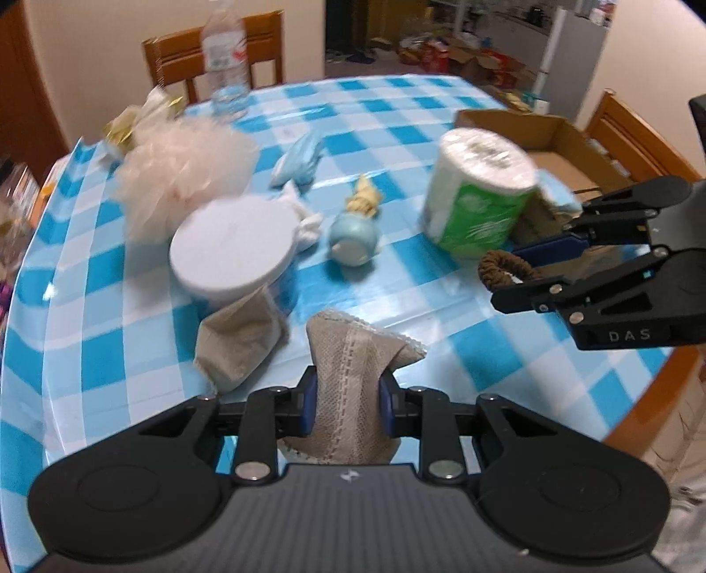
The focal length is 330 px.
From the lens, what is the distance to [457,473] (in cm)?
5.7

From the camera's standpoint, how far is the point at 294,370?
253mm

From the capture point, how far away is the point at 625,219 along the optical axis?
139mm

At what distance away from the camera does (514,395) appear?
0.810 feet

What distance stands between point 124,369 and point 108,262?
0.142 m

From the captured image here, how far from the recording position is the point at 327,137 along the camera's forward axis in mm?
442

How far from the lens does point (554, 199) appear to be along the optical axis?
0.286 meters

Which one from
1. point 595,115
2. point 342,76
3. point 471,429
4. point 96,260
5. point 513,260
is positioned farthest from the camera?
point 342,76

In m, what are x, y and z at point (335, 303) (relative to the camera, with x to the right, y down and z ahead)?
(-0.013, 0.006, 0.290)

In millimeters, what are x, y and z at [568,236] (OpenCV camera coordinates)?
(139, -38, 173)

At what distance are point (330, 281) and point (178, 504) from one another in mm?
262

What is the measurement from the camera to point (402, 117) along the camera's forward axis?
496 millimetres

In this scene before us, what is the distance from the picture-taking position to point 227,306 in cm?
22.4

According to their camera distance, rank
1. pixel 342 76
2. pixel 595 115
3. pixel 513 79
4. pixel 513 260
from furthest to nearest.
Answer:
1. pixel 513 79
2. pixel 342 76
3. pixel 595 115
4. pixel 513 260

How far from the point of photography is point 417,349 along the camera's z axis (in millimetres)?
160

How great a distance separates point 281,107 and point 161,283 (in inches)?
15.33

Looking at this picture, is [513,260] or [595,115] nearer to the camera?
[513,260]

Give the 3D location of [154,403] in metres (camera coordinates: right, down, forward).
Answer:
(-0.160, 0.088, 0.226)

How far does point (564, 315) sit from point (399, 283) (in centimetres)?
18.2

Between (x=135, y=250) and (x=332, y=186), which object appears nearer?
(x=135, y=250)

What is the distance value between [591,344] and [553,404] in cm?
16.4

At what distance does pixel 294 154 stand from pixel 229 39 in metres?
0.239
